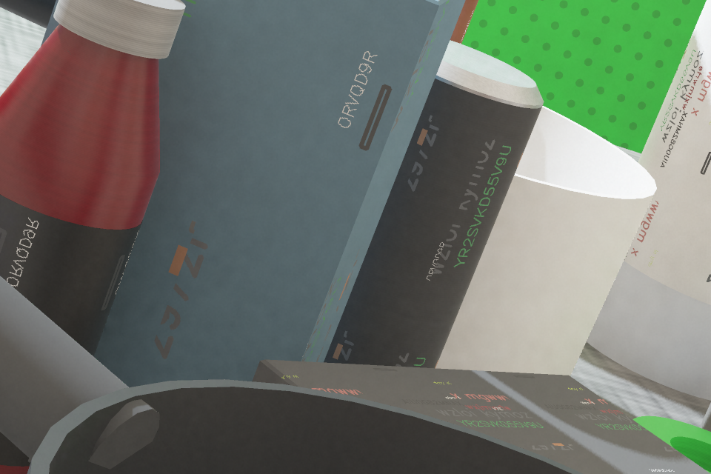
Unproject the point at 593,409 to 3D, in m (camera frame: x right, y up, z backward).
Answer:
(0.068, -0.049, -0.573)

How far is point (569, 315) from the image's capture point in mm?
715

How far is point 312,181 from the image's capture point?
0.526 m

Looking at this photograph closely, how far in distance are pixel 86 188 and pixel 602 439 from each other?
16.0cm

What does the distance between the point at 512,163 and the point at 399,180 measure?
0.036 meters

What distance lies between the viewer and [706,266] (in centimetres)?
84.6

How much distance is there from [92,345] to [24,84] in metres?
0.070

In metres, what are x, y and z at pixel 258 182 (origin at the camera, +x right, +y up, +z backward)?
(-0.025, 0.014, -0.529)

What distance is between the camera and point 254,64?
0.523m

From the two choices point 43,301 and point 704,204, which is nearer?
point 43,301

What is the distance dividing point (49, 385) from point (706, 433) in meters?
0.427

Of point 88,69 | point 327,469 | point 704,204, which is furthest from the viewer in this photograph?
point 704,204

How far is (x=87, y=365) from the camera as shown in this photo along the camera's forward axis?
1.215 feet

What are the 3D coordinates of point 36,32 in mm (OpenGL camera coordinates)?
(-166, 106, -1051)

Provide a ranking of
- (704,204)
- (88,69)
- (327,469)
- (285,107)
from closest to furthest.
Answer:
1. (327,469)
2. (88,69)
3. (285,107)
4. (704,204)

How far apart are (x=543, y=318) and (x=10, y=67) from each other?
360 mm

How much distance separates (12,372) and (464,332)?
0.339 metres

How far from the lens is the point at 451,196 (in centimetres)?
59.8

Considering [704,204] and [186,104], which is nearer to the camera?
[186,104]

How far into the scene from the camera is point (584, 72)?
121.80 inches

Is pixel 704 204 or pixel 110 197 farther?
pixel 704 204

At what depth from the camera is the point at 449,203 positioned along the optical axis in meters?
0.599

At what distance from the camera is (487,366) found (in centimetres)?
70.1
